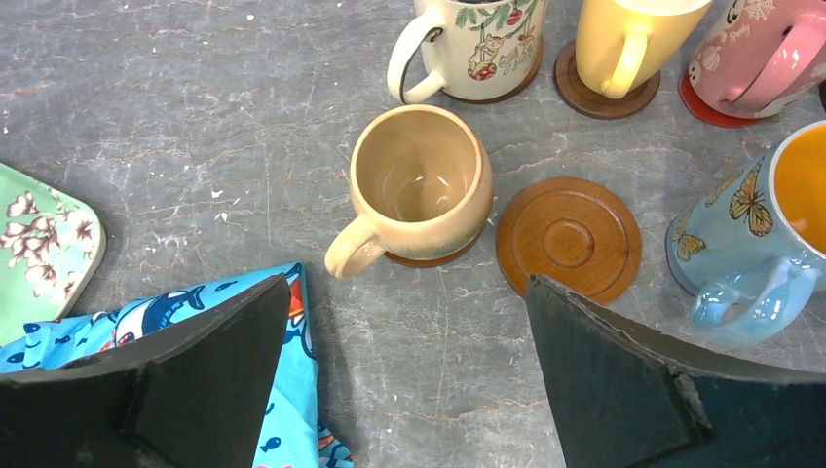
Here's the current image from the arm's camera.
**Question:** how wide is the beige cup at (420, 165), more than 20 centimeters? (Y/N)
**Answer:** N

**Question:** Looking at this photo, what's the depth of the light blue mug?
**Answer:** about 24.8 centimeters

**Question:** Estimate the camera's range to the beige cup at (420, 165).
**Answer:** about 34.3 centimeters

